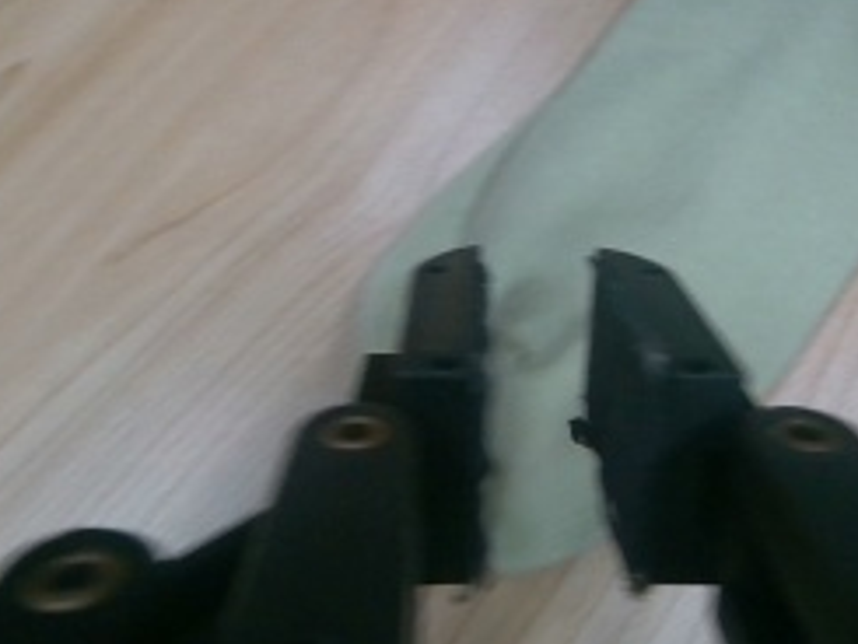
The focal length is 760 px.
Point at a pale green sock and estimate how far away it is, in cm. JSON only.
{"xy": [849, 22], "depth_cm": 17.8}
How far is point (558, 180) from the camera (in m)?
0.166
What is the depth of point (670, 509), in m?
0.080
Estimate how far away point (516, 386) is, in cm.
14.9
